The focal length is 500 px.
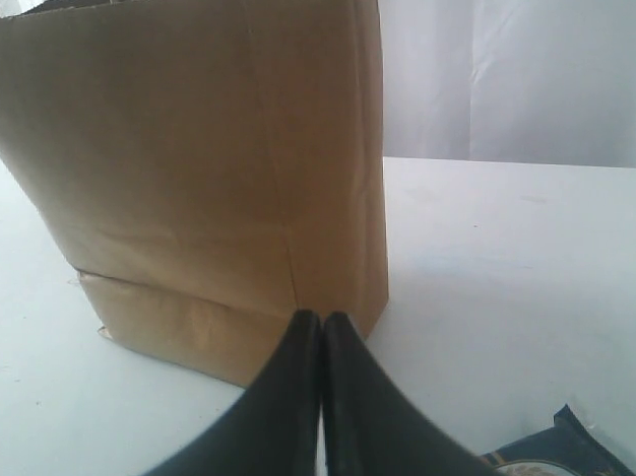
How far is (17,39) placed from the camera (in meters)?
0.261

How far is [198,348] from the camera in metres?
0.386

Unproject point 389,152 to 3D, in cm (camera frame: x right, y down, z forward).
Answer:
(12.0, -14.3, 83.0)

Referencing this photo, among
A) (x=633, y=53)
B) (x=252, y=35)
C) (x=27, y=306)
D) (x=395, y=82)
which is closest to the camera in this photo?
(x=252, y=35)

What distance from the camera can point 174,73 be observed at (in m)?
0.242

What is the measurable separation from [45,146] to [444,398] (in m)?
0.305

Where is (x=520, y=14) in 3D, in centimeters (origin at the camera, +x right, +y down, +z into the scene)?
(27.1, -30.0, 66.3)

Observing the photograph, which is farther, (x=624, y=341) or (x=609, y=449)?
(x=624, y=341)

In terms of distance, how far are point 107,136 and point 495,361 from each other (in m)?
0.303

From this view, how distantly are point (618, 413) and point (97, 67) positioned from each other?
0.370 m

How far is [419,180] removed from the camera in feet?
2.165

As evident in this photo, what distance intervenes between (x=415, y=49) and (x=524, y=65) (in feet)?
0.509

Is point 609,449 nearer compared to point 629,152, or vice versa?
point 609,449

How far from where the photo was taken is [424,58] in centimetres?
73.6

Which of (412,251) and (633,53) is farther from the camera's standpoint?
(633,53)

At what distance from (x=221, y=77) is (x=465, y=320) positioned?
28.5 cm

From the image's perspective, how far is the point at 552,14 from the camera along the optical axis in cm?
65.1

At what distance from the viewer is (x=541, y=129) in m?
0.729

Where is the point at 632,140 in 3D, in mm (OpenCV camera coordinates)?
(436, -136, 695)

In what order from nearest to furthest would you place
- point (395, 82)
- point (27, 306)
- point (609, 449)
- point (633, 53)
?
point (609, 449), point (27, 306), point (633, 53), point (395, 82)

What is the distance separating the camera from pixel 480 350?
38.6cm

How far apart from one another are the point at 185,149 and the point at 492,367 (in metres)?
0.263

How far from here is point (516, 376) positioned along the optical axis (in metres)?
0.361
